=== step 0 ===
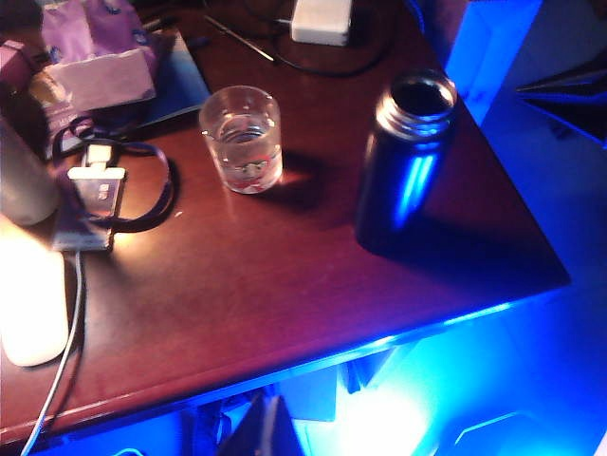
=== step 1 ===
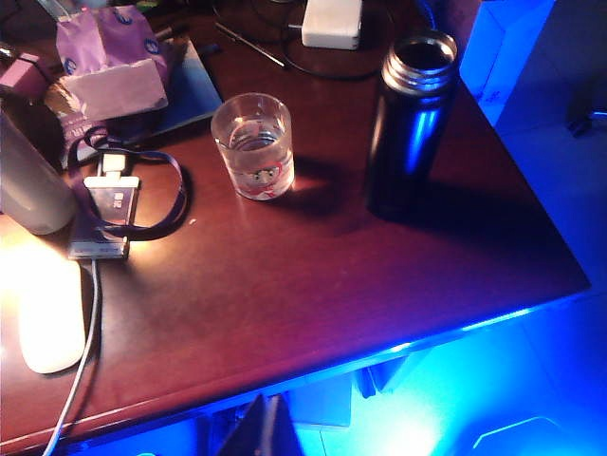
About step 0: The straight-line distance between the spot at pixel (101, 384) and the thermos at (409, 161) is 13.2 inches.
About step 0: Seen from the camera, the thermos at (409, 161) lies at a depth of 12.6 inches.
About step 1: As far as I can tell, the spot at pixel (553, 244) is 17.9 inches from the camera.
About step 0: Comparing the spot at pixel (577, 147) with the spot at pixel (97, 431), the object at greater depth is the spot at pixel (577, 147).
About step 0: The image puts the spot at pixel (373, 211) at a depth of 15.6 inches.
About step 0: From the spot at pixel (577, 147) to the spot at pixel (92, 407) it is 71.8 inches.
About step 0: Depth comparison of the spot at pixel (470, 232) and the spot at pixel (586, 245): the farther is the spot at pixel (586, 245).
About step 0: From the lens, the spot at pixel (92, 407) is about 15.4 inches away.
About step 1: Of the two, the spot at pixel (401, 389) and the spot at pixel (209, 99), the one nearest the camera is the spot at pixel (209, 99).
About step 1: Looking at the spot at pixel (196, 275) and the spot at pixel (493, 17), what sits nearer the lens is the spot at pixel (196, 275).
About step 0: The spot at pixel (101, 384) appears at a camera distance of 15.6 inches.
